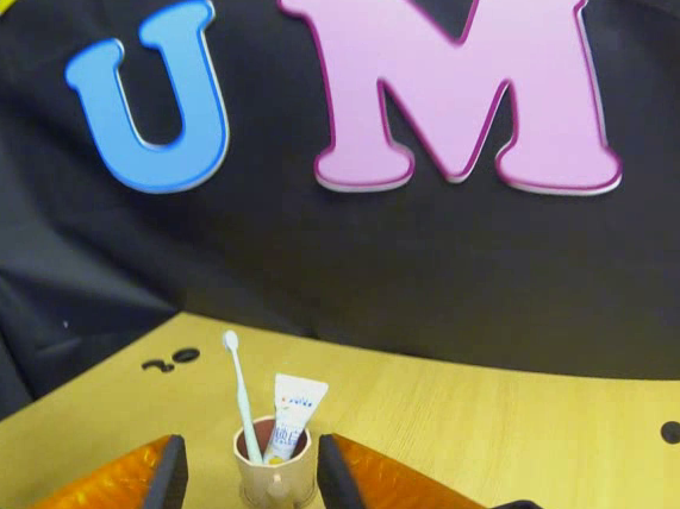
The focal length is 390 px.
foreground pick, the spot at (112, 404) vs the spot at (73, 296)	the spot at (112, 404)
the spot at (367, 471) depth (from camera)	11.2 cm
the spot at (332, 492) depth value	10.7 cm
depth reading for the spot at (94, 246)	69.3 cm
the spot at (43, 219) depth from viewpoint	66.6 cm
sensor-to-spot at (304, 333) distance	68.5 cm
